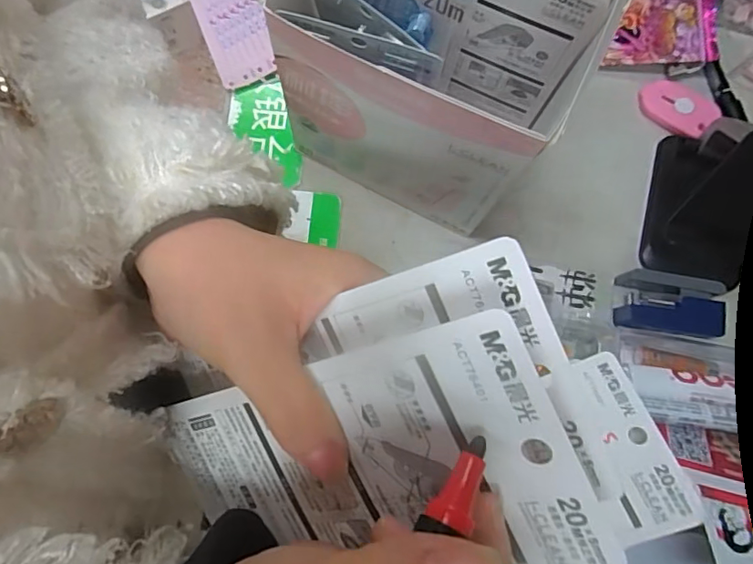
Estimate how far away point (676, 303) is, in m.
0.351
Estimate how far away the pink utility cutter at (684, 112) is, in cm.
40.8
